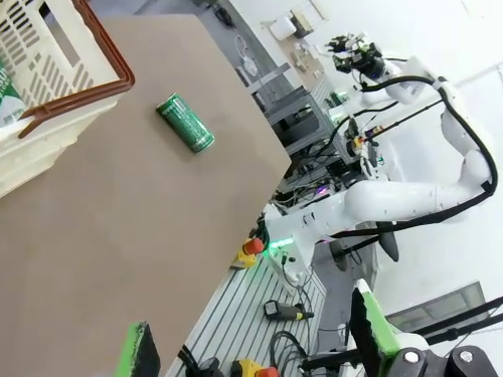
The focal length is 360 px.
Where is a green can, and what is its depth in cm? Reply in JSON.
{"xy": [184, 121], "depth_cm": 71.9}
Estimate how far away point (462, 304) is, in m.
1.009
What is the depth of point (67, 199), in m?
0.481
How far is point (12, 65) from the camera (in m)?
0.409
